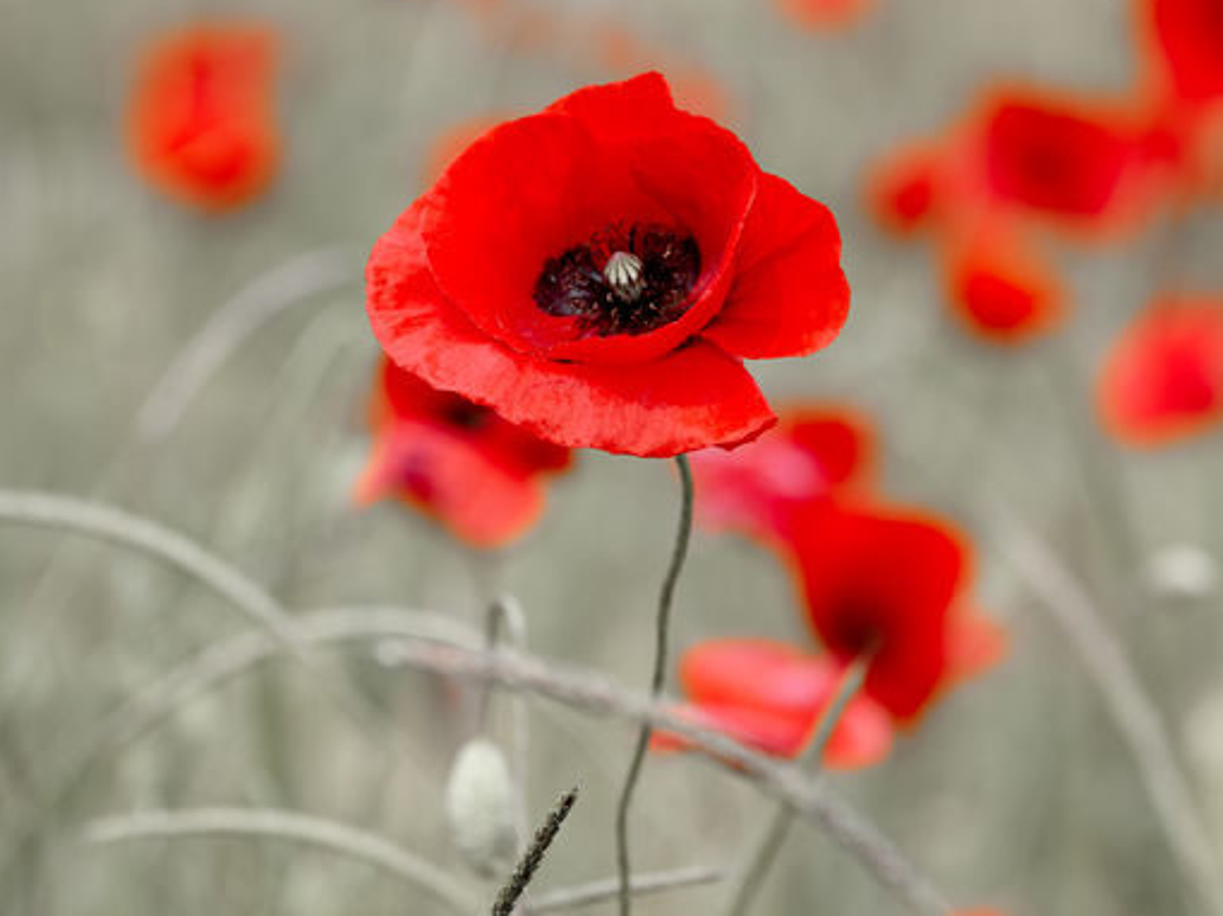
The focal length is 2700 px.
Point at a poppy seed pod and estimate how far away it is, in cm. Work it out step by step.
Pixel: (483, 809)
Edge pixels: (473, 739), (492, 876)
Size in pixels = sqrt((492 - 473)^2 + (876 - 739)^2) = 138 px
Real size: about 2.1 cm
Distance = focal length * real size / size in pixels = 2700 * 2.1 / 138 = 41.1 cm
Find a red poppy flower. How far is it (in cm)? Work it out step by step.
Pixel: (607, 276)
Edge pixels: (368, 272), (842, 281)
Size in pixels = sqrt((842 - 368)^2 + (281 - 272)^2) = 474 px
Real size: about 6.9 cm
Distance = focal length * real size / size in pixels = 2700 * 6.9 / 474 = 39.3 cm
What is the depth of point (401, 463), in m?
0.521
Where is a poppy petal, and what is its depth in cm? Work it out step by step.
Pixel: (782, 279)
Edge pixels: (768, 356), (797, 190)
Size in pixels = sqrt((797 - 768)^2 + (356 - 190)^2) = 169 px
Real size: about 2.4 cm
Distance = focal length * real size / size in pixels = 2700 * 2.4 / 169 = 38.3 cm
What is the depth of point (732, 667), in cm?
50.9
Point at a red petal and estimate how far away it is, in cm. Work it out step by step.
Pixel: (559, 389)
Edge pixels: (368, 308), (761, 432)
Size in pixels = sqrt((761 - 368)^2 + (432 - 308)^2) = 412 px
Real size: about 5.6 cm
Distance = focal length * real size / size in pixels = 2700 * 5.6 / 412 = 36.7 cm
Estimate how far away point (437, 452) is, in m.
0.521
